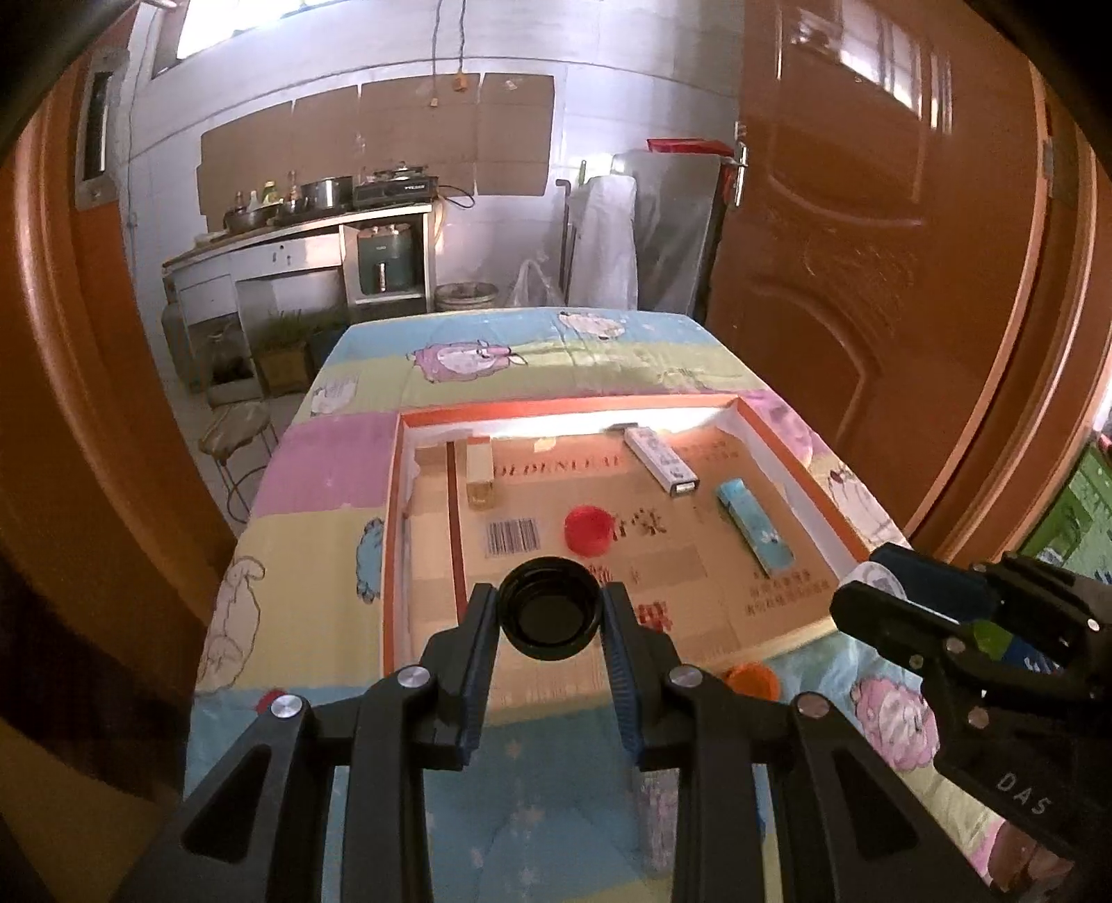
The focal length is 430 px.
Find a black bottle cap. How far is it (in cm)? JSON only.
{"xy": [551, 614], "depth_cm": 11.8}
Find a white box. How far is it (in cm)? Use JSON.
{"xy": [658, 461], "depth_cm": 30.9}
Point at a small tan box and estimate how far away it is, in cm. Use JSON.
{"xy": [481, 474], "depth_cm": 27.7}
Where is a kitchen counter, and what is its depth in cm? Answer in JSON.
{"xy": [297, 230], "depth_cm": 114.5}
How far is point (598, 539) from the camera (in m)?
0.25
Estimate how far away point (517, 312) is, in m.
0.58
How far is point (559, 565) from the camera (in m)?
0.12
